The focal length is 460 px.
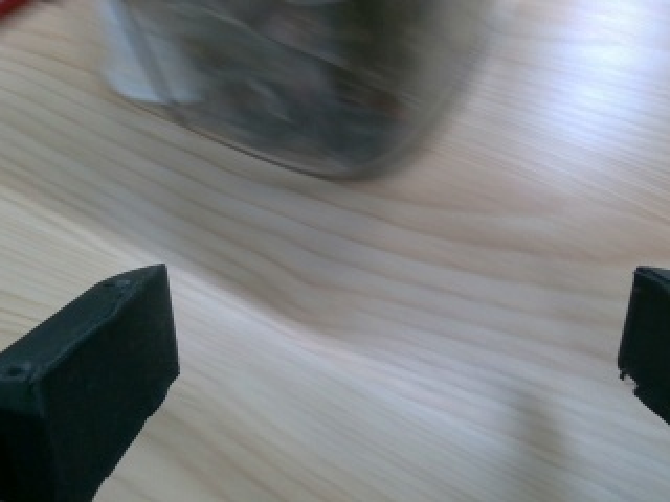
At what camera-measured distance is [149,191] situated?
0.164 metres

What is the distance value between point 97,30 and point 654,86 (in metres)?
0.248

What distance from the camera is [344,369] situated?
0.125m

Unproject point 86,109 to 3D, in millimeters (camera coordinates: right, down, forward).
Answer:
(-100, -58, 190)

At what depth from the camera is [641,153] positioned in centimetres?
15.7

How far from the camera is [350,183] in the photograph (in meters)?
0.158

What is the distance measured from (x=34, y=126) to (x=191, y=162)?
7.1cm

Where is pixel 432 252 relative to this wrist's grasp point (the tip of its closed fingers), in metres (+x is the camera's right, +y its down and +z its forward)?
(0.016, -0.006, 0.030)

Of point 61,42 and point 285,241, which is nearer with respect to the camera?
point 285,241

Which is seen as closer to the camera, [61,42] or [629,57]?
[629,57]

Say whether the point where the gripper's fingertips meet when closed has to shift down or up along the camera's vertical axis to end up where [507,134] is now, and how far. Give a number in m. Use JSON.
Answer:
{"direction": "up", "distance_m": 0.050}

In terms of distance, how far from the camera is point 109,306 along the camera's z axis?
71mm

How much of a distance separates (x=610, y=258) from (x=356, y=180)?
0.085 m

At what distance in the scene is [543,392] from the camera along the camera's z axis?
0.117 meters

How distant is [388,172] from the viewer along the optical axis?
6.28 inches

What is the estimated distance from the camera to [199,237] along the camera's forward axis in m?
0.152

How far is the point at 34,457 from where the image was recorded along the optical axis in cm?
5.7

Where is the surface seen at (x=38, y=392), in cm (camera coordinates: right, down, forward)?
(-3.5, 1.7, 5.5)

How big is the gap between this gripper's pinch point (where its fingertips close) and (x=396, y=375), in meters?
0.030

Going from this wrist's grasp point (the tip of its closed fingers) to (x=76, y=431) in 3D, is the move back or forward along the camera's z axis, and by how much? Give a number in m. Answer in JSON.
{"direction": "back", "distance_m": 0.050}

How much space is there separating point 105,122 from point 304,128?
8.9 cm

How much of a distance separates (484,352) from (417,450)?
0.106ft

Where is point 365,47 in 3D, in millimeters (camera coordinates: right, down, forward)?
(8, -54, 119)

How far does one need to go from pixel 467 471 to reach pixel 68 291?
0.416ft

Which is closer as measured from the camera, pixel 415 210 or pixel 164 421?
pixel 164 421

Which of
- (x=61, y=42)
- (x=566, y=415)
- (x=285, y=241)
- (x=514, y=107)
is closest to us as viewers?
(x=566, y=415)

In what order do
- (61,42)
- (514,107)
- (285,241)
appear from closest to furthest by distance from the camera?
(285,241) < (514,107) < (61,42)
